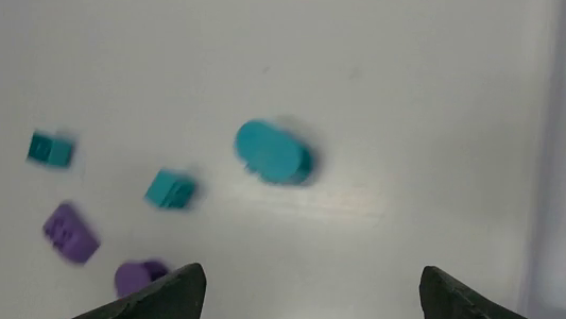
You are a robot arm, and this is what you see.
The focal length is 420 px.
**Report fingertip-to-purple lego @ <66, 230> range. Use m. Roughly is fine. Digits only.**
0.36

